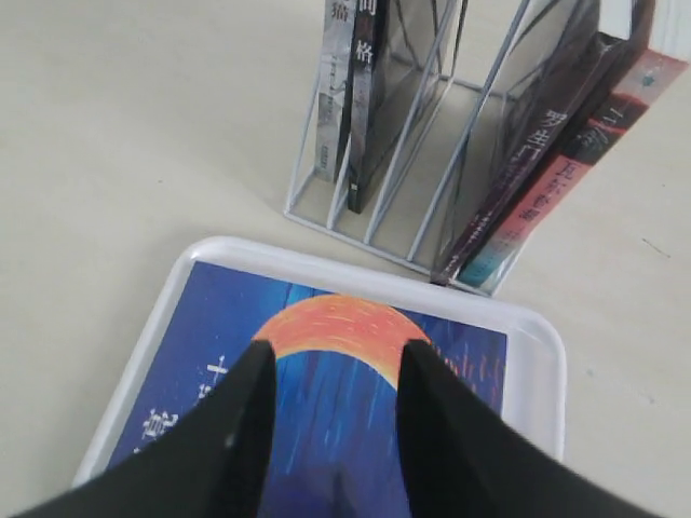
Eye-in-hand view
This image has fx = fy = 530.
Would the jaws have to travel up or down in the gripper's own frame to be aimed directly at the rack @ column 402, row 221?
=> Down
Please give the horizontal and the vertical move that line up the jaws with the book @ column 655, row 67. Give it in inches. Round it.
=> Right by 5 in / up by 2 in
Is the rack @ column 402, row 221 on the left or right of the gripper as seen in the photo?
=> Right
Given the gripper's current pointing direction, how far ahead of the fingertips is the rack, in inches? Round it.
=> 11 in
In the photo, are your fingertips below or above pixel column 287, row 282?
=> Below
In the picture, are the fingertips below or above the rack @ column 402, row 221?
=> Below
